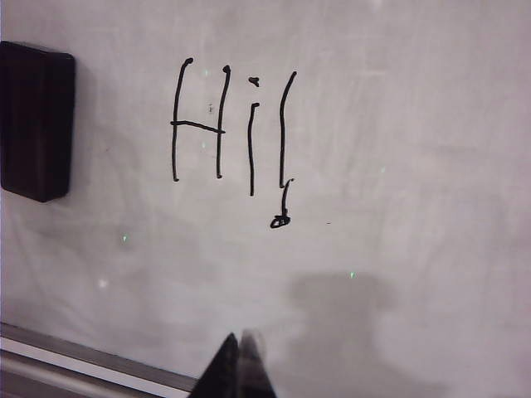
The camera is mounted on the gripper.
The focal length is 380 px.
pre-approach gripper alignment for the grey ledge seen at (83, 365) = 19.2 cm to the left, 27.8 cm down
range to the whiteboard seen at (415, 124) from gripper tips = 21.6 cm
lateral correction for the writing seen at (220, 131) = left
the eraser seen at (35, 120) left-right offset relative to the gripper = 18.0 cm to the left
